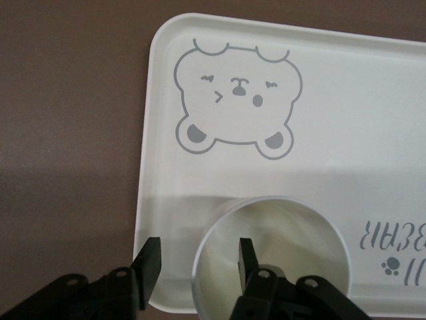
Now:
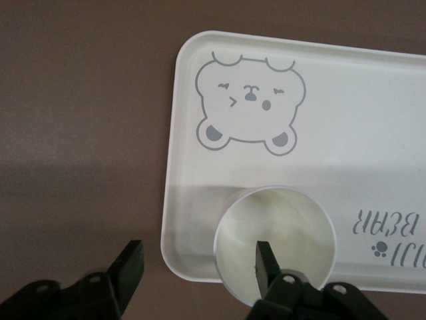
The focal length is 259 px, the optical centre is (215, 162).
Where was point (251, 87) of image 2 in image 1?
[239, 80]
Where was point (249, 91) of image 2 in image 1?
[237, 85]
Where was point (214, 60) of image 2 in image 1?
[196, 48]
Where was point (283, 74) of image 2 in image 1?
[277, 65]
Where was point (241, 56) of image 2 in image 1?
[228, 44]
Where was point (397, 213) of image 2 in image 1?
[409, 224]
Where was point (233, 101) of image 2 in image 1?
[219, 96]
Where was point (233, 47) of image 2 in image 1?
[218, 34]
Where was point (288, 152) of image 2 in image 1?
[284, 155]
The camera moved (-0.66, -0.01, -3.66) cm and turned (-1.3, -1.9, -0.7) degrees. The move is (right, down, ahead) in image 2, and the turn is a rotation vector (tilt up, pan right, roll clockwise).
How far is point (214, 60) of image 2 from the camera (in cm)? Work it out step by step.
In image 1: (196, 48)
Lens distortion: small
With the camera's turn undone = (196, 48) rotated by (1.3, 1.9, 0.7) degrees = (206, 41)
Shift in y = 41 − 60 = -19 px
Pixels from centre = 41 − 162 = -121 px
Depth = (focal length × move down − pixels from centre × move ahead) / shift = (259 × (-0.01) − (-121) × (-3.66)) / (-19) = (-2.59 − 442.86) / (-19) = -445.45 / (-19) = 23.4 cm
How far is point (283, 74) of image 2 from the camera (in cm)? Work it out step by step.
In image 1: (277, 65)
Lens distortion: small
With the camera's turn undone = (277, 65) rotated by (1.3, 1.9, 0.7) degrees = (288, 58)
Shift in y = 58 − 74 = -16 px
Pixels from centre = 58 − 162 = -104 px
Depth = (focal length × move down − pixels from centre × move ahead) / shift = (259 × (-0.01) − (-104) × (-3.66)) / (-16) = (-2.59 − 380.64) / (-16) = -383.23 / (-16) = 24.0 cm
